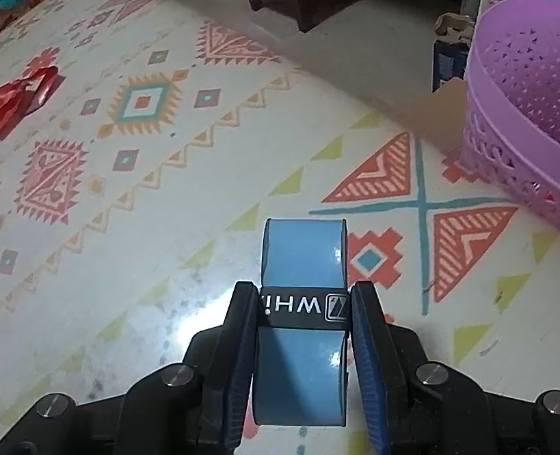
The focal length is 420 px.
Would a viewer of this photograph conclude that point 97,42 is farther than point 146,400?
Yes

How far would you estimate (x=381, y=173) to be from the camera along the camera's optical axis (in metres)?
0.217

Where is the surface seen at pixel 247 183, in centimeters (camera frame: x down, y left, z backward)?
(-2.5, 1.8, -23.5)

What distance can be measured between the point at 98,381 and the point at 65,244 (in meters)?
0.096

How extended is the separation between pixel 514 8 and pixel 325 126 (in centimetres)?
17.4

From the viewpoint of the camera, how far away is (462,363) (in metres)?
0.159

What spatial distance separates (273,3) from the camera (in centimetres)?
158.7

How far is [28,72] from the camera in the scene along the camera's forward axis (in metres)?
0.394

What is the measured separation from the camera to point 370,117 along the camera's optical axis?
239 mm

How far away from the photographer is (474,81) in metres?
0.209

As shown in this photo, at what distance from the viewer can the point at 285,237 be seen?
125mm

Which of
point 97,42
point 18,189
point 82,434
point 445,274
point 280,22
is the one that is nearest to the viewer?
point 82,434

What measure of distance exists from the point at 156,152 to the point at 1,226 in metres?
0.142

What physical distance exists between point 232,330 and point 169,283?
124 mm

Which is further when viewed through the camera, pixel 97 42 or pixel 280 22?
pixel 280 22

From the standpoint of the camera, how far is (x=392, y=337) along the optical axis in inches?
3.68

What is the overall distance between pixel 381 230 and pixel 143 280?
0.417 feet

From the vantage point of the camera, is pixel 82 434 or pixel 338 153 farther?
pixel 338 153

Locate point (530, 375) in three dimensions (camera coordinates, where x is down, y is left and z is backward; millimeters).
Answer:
(66, -104, -147)

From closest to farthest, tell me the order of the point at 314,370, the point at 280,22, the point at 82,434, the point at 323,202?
the point at 82,434
the point at 314,370
the point at 323,202
the point at 280,22

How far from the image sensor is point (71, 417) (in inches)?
2.75

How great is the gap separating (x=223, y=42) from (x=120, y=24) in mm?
157

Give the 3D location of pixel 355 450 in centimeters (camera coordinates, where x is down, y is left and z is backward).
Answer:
(9.2, -2.9, -15.3)
